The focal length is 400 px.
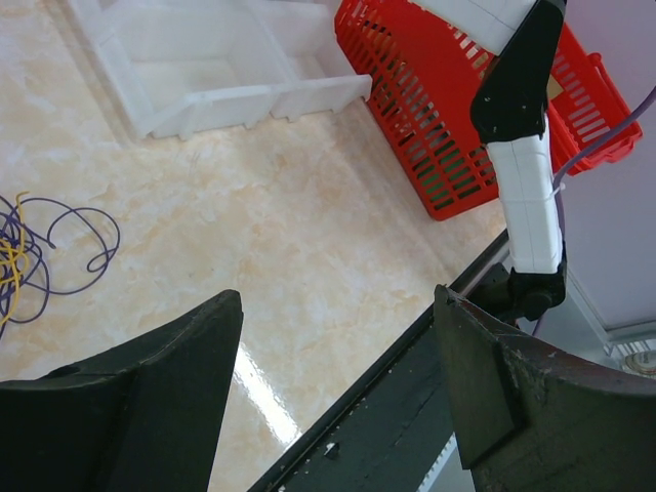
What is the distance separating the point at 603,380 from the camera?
0.07 metres

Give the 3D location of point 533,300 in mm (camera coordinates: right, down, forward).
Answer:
(261, 71, 518)

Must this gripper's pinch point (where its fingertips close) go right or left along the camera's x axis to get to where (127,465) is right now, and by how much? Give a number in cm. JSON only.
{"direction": "left", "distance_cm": 3.8}

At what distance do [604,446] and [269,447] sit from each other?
1.235 ft

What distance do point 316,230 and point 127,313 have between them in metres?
0.24

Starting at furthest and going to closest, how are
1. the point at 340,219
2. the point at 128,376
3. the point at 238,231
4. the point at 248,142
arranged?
the point at 340,219 → the point at 248,142 → the point at 238,231 → the point at 128,376

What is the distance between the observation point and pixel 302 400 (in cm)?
41.6

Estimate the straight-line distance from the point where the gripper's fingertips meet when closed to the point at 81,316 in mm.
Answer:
287

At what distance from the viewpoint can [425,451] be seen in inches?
18.34

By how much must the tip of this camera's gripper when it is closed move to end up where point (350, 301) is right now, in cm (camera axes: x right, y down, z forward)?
(2.0, 4.9, 34.9)

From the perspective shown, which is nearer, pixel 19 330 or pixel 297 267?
pixel 19 330

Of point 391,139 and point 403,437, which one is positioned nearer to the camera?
point 403,437

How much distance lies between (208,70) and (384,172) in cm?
29.1

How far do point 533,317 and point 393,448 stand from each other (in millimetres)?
259

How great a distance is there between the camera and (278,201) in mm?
496

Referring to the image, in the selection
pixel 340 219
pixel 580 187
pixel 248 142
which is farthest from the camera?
pixel 580 187

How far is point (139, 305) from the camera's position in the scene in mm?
365

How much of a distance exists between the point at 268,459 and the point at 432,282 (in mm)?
338

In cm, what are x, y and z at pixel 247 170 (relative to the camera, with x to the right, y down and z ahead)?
(-10.4, -9.3, 48.8)

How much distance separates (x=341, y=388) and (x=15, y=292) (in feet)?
1.04

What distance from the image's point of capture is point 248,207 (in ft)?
1.54

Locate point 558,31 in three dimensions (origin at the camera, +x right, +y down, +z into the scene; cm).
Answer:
(18.4, -17.7, 32.4)

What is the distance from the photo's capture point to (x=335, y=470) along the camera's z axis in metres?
0.40

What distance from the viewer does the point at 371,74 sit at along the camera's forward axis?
0.64m

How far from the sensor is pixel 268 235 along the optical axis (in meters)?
0.47

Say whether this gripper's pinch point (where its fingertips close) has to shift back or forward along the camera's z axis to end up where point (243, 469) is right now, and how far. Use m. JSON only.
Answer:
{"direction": "forward", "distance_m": 0.211}

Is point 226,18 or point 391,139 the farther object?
point 391,139
